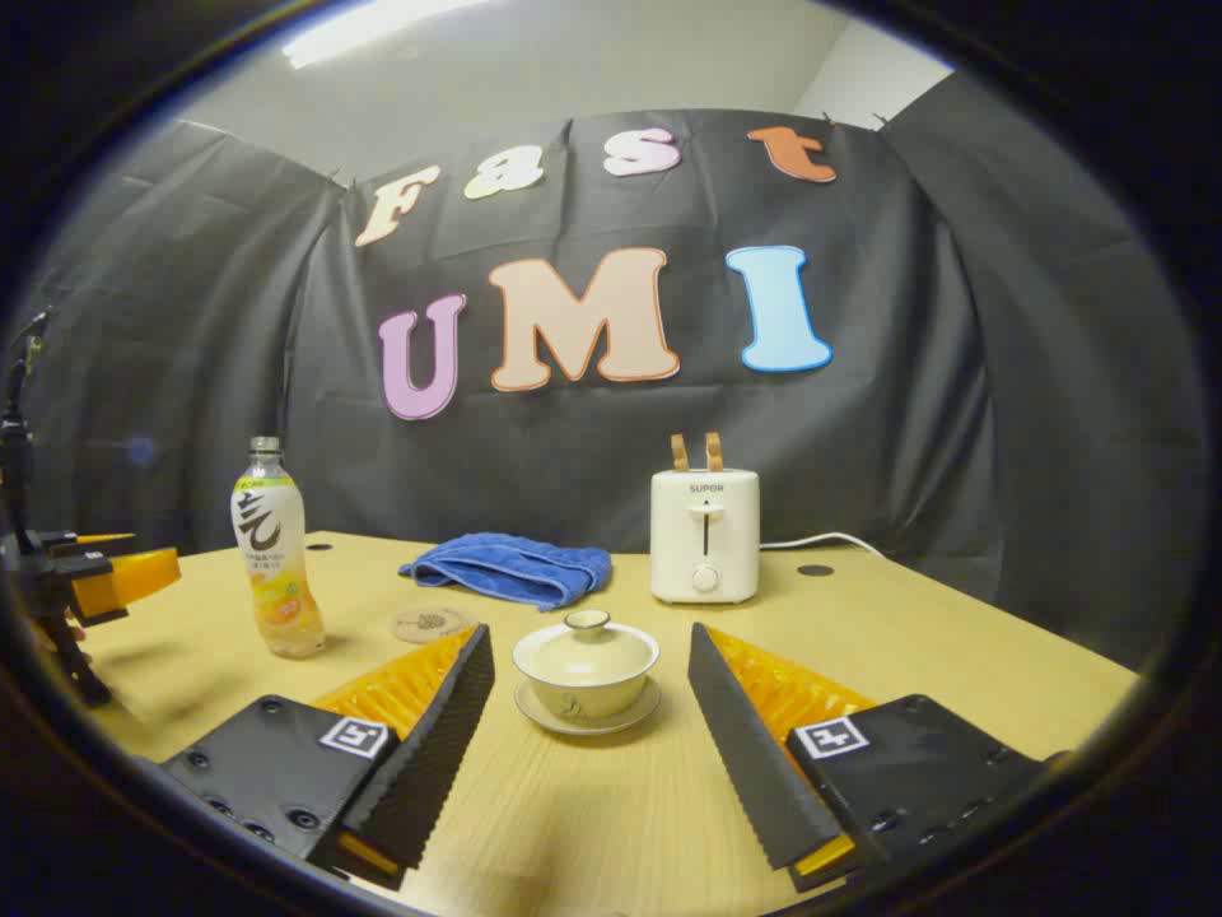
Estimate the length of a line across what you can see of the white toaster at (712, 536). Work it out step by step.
Actual span ≈ 12.9 cm
Edges: (651, 536), (759, 536)
Span in pixels = 759 - 651 = 108 px
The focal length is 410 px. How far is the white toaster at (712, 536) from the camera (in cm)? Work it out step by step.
Depth = focal length × actual span / span in pixels = 410 × 12.9 / 108 = 49.0 cm
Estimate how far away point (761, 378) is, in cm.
73.6
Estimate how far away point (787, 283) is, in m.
0.714
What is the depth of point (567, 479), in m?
0.817
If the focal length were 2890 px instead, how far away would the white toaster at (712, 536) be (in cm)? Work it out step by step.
Depth = focal length × actual span / span in pixels = 2890 × 12.9 / 108 = 345.2 cm
